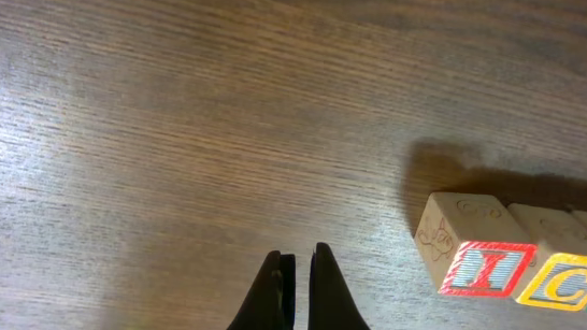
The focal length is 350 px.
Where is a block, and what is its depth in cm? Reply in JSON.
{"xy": [476, 248], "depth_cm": 12.8}
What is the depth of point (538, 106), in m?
0.134
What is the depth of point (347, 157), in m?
0.143
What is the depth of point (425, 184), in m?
0.150
